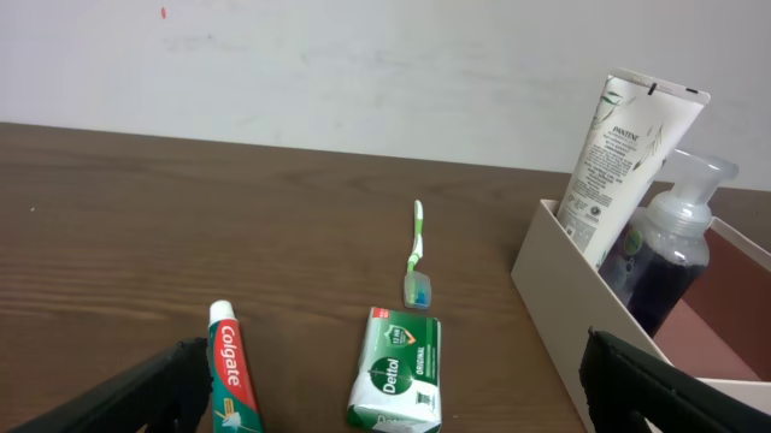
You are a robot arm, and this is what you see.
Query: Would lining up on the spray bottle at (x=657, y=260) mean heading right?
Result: Yes.
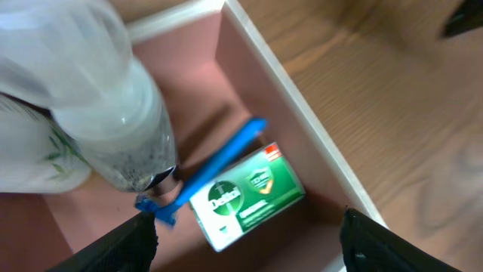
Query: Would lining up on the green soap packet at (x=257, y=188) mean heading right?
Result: Yes.
